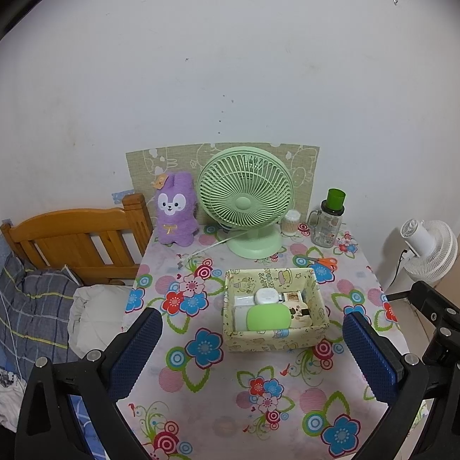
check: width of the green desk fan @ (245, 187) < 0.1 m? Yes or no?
no

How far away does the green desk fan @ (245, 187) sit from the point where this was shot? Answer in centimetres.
Maybe 43.5 cm.

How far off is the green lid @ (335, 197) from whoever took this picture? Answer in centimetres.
56.7 cm from the camera.

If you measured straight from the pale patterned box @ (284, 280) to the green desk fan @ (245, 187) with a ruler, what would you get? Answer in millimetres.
About 226 mm.

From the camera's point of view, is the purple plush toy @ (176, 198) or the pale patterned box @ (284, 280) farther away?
That's the purple plush toy.

